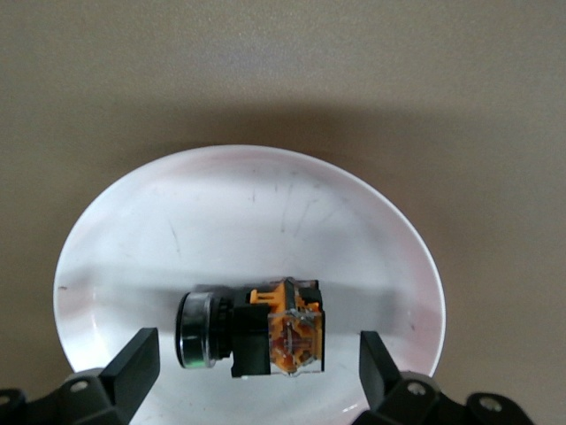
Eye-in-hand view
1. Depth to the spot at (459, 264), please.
about 16.8 centimeters
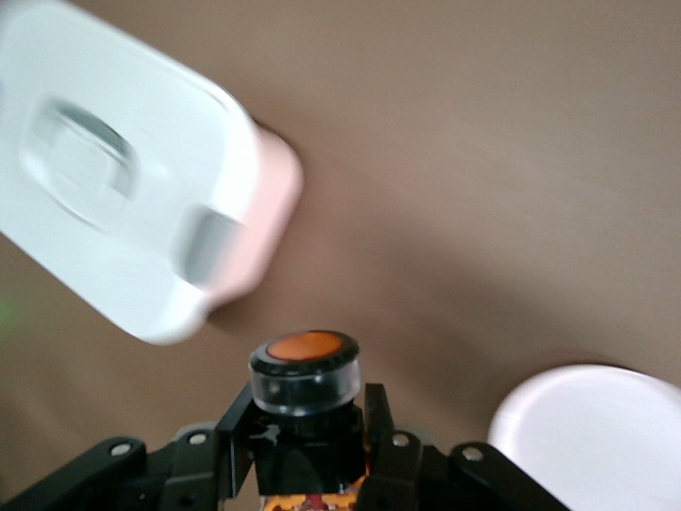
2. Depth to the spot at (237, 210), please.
about 33.0 centimeters
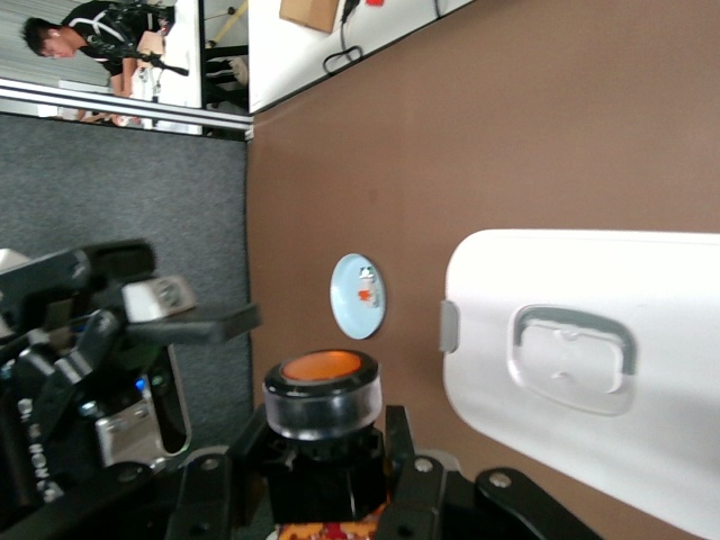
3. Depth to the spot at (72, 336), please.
about 22.4 centimeters
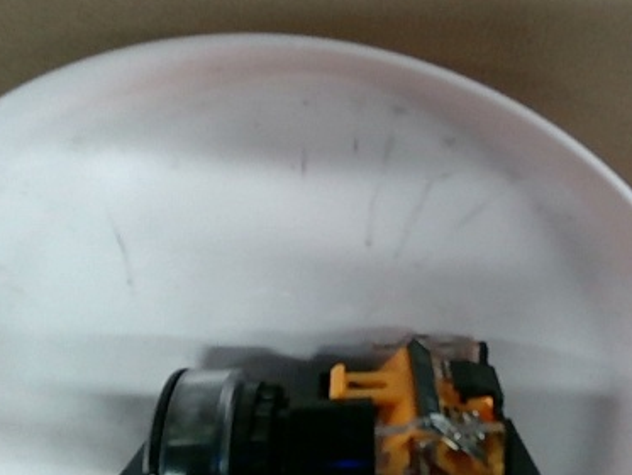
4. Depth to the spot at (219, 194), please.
about 13.5 centimeters
